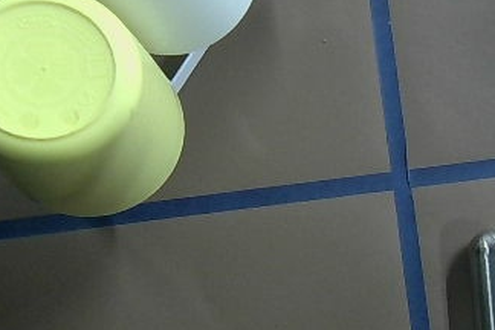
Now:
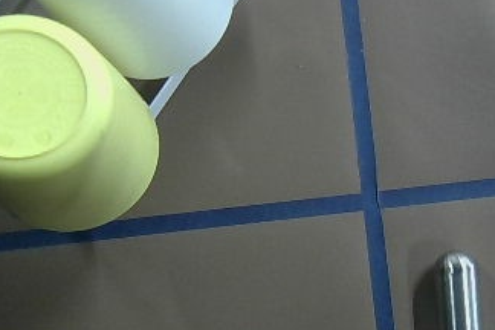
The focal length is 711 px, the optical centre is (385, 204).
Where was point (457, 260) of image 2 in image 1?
[493, 240]
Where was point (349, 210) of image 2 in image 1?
[378, 189]
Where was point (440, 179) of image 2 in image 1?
[473, 156]
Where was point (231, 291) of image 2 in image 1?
[258, 275]
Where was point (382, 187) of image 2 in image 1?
[412, 165]
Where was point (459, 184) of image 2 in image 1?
[492, 161]
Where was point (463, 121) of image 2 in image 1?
out of view
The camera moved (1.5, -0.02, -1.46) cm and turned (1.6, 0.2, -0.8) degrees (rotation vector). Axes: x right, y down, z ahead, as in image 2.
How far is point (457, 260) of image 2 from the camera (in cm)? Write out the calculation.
Match in image 1: (493, 240)
Lens distortion: small
Without the rotation = (493, 240) rotated by (-1.6, -0.2, 0.8) degrees = (490, 261)
Shift in x = 490 - 457 = 33 px
Pixels from centre = 490 - 385 = 105 px
Depth = (focal length * move right - pixels from centre * move ahead) / shift = (711 * 1.5 - 105 * (-1.46)) / 33 = (1066.5 - (-153.3)) / 33 = 1219.8 / 33 = 37.0 cm
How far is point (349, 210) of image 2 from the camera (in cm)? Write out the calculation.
Match in image 1: (378, 189)
Lens distortion: small
Without the rotation = (378, 189) rotated by (-1.6, -0.2, 0.8) degrees = (376, 209)
Shift in x = 376 - 349 = 27 px
Pixels from centre = 376 - 385 = -9 px
Depth = (focal length * move right - pixels from centre * move ahead) / shift = (711 * 1.5 - (-9) * (-1.46)) / 27 = (1066.5 - 13.14) / 27 = 1053.36 / 27 = 39.0 cm
